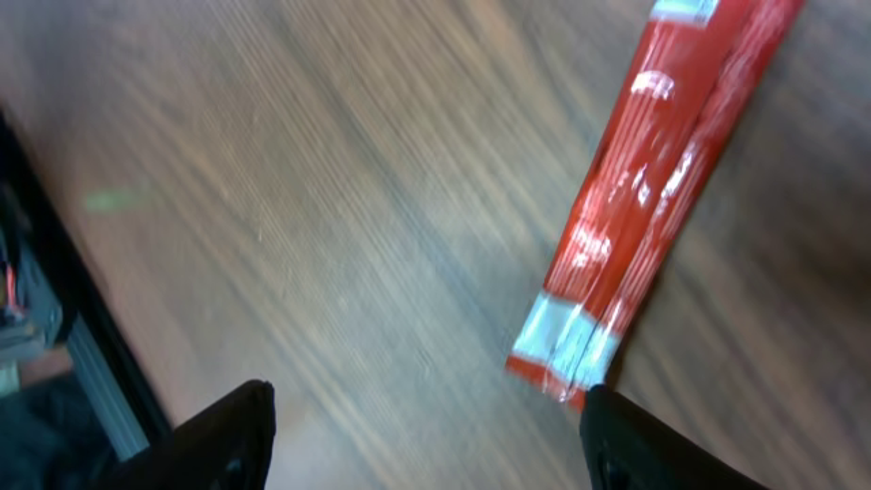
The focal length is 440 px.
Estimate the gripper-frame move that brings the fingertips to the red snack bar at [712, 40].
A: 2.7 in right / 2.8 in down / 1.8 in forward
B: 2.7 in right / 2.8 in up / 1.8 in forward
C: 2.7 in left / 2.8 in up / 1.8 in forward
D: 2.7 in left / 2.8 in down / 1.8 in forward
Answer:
B: 2.7 in right / 2.8 in up / 1.8 in forward
